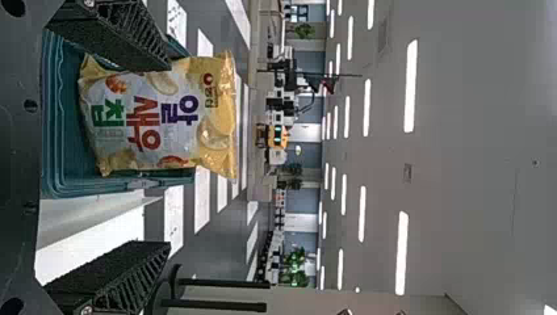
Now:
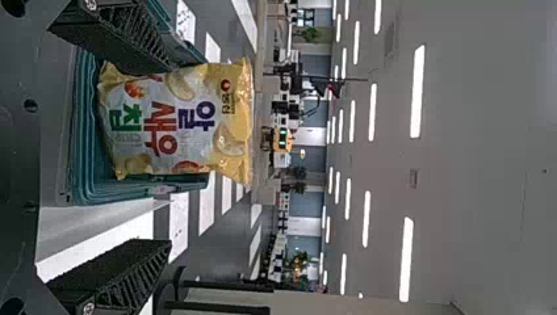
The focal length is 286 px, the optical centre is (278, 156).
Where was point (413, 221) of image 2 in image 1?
[408, 215]
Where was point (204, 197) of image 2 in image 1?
[199, 195]
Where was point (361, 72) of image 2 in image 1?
[356, 68]
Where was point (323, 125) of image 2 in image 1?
[318, 121]
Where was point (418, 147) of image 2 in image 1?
[412, 142]
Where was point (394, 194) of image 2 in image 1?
[389, 189]
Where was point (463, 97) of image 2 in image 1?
[455, 91]
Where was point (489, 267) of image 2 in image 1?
[482, 258]
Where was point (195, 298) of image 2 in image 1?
[192, 296]
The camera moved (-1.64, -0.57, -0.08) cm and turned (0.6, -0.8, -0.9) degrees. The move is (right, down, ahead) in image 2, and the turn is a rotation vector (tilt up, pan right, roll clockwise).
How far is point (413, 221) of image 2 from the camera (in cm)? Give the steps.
In image 1: (408, 215)
Lens distortion: small
Corrected for the turn = (408, 215) rotated by (-0.6, 0.8, 0.9) degrees = (412, 221)
Parallax in x = 412 - 413 = -1 px, too small to triangulate
Depth by eye ≈ 391.7 cm
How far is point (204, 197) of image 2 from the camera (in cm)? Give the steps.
In image 1: (199, 195)
Lens distortion: small
Corrected for the turn = (199, 195) rotated by (-0.6, 0.8, 0.9) degrees = (203, 197)
Parallax in x = 203 - 204 = -1 px, too small to triangulate
Depth by eye ≈ 326.8 cm
